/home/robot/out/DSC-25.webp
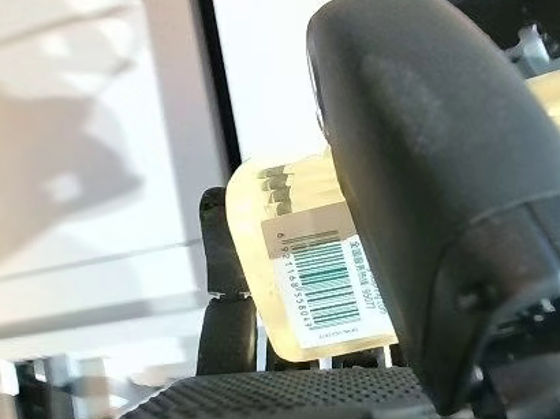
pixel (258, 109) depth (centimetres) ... 30.2
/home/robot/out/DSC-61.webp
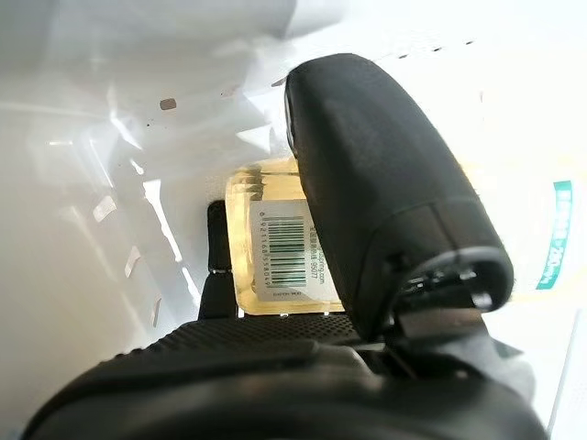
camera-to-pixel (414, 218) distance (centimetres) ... 4.4
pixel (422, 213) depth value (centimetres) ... 4.5
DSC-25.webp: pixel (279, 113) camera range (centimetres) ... 29.9
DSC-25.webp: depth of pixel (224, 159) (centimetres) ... 33.5
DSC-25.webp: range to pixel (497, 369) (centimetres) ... 5.0
